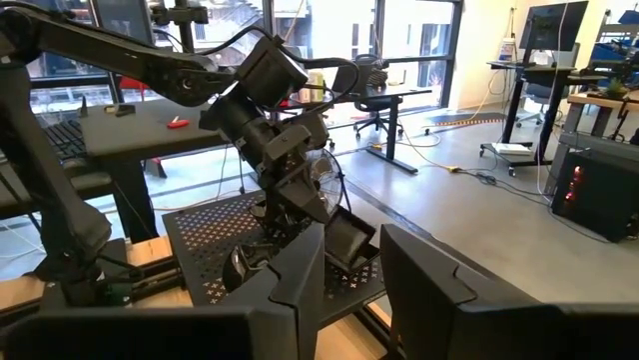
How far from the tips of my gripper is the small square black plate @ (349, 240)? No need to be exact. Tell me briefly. The gap is 29 cm.
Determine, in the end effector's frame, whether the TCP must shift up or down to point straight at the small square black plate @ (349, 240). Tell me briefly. Shift down.
